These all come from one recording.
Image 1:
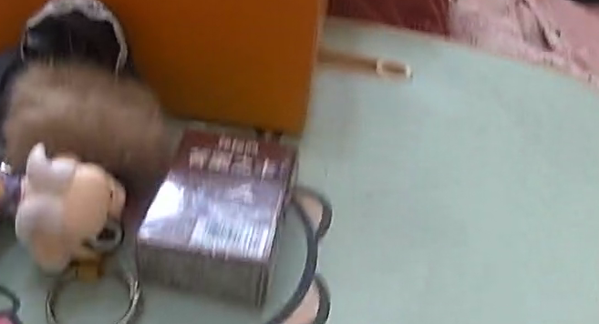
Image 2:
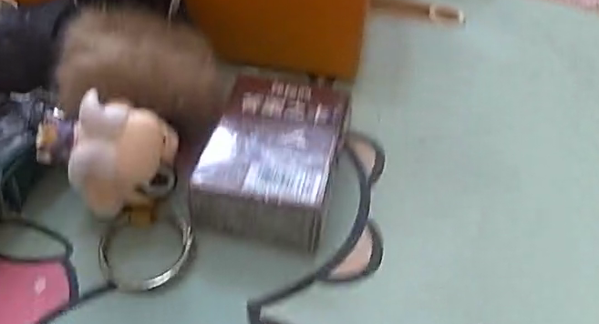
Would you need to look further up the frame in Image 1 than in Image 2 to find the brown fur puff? no
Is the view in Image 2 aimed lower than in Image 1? yes
